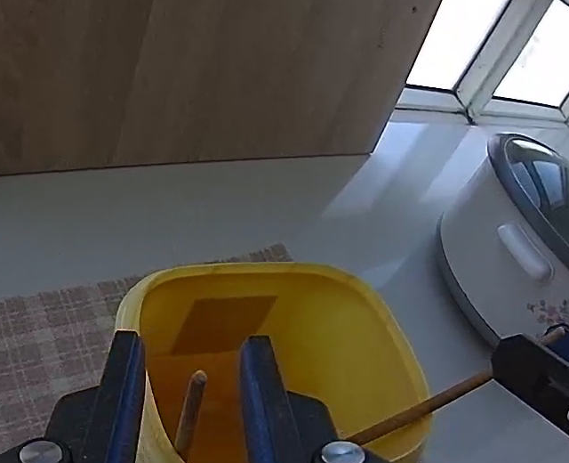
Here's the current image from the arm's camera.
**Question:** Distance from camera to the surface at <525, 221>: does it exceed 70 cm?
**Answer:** No.

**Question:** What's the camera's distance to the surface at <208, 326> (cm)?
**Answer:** 28.6 cm.

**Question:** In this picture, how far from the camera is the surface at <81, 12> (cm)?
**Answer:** 36.6 cm.

